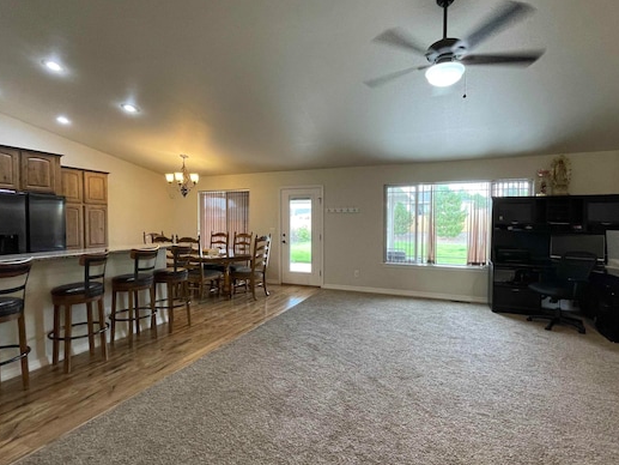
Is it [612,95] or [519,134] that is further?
[519,134]

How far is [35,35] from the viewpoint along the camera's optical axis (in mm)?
2906

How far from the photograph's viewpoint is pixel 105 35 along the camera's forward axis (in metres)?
2.81

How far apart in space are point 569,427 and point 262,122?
14.3 feet

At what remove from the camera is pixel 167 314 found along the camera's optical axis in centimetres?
444

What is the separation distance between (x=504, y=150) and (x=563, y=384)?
11.2 feet

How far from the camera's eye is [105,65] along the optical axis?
3.29m

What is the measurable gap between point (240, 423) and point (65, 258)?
7.65 ft

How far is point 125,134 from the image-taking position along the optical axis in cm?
527

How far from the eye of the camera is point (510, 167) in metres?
5.04

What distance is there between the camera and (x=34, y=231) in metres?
4.75

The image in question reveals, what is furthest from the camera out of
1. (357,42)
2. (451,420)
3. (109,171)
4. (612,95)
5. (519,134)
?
(109,171)

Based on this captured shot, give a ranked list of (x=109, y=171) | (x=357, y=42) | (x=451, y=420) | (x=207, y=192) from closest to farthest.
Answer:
(x=451, y=420), (x=357, y=42), (x=109, y=171), (x=207, y=192)

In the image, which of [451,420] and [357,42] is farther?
[357,42]

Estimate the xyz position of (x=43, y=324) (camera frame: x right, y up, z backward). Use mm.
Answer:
(-2464, -848, -3038)

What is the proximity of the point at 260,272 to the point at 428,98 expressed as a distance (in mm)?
4298

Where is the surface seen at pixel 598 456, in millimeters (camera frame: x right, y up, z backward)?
(1657, -1277, -1798)

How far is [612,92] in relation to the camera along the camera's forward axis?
314cm

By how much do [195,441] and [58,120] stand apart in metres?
5.29

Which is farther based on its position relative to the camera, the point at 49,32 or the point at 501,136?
the point at 501,136

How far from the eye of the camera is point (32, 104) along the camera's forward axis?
4.47m

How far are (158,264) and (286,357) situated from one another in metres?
2.31

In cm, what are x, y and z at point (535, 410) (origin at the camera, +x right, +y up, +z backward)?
(162, -127, -225)
